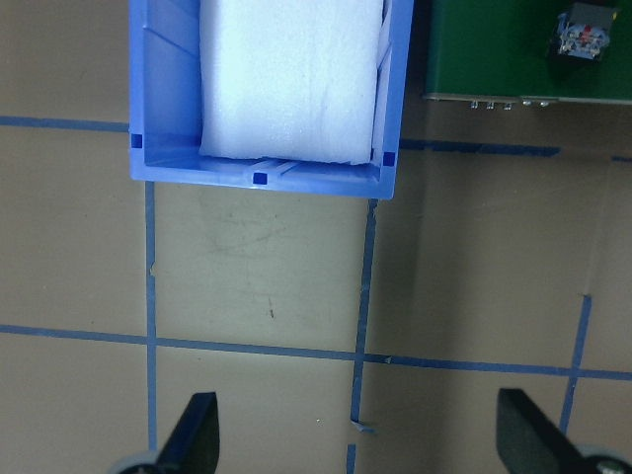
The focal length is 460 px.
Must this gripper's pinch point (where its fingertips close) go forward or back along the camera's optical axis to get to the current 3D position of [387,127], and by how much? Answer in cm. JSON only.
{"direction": "forward", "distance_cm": 17.0}

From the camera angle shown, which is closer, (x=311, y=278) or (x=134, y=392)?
(x=311, y=278)

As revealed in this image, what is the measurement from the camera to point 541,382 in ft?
1.692

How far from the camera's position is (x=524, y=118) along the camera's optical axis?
18.05 inches

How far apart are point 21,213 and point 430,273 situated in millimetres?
455

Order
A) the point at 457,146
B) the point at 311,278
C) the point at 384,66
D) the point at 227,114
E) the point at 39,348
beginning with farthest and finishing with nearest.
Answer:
the point at 39,348 > the point at 311,278 > the point at 457,146 > the point at 227,114 > the point at 384,66

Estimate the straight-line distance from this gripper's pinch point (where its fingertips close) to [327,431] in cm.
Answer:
41.7

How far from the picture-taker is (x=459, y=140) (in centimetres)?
46.6

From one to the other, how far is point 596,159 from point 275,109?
0.328m

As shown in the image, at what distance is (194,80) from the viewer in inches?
16.80

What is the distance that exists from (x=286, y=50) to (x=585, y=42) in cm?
25.0

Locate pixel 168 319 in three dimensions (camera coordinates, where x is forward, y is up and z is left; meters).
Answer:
(0.523, -0.092, 0.172)

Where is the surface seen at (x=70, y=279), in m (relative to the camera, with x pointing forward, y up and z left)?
(0.519, -0.047, 0.281)

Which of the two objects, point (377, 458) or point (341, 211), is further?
point (377, 458)

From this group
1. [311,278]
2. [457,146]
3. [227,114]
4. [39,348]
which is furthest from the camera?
[39,348]

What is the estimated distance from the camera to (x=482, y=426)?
530mm

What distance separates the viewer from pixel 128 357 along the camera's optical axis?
53.6cm

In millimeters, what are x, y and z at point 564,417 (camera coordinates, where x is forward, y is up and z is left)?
(523, -205, -281)

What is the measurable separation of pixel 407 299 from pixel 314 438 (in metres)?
0.203

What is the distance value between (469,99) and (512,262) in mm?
191

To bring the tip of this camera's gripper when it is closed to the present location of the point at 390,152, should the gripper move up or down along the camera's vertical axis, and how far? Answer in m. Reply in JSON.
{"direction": "up", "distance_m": 0.120}

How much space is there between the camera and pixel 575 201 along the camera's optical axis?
47.3 centimetres

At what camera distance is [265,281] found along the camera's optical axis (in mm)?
508

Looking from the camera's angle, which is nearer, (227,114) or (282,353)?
(227,114)

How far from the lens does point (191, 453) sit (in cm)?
11.7

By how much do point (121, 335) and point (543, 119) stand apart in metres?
0.513

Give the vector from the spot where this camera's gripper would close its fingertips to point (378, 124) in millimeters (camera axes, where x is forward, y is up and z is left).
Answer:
(225, 153, -38)
